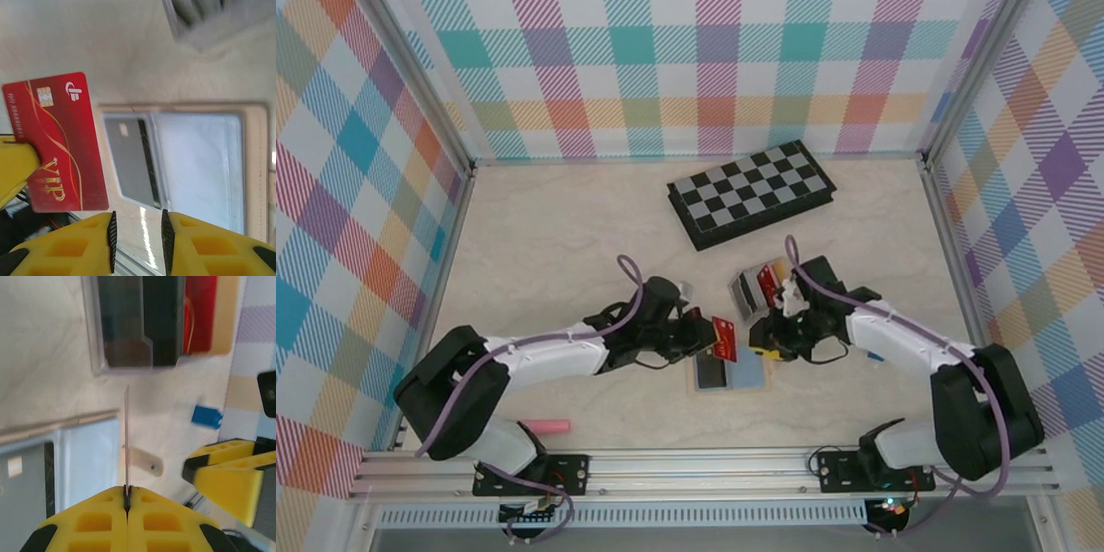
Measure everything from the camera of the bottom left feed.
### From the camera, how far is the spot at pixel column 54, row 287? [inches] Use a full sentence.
The camera is separated from the spot at pixel column 54, row 287 by 5.6 inches.

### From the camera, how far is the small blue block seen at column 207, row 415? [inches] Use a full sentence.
The camera is separated from the small blue block seen at column 207, row 415 by 15.3 inches.

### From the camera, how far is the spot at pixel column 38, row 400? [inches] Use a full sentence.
The camera is separated from the spot at pixel column 38, row 400 by 5.8 inches.

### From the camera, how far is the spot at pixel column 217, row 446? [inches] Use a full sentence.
The camera is separated from the spot at pixel column 217, row 446 by 7.7 inches.

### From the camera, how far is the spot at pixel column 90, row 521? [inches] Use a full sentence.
The camera is separated from the spot at pixel column 90, row 521 by 2.7 inches.

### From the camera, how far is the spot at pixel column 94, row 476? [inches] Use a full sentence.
The camera is separated from the spot at pixel column 94, row 476 by 8.1 inches.

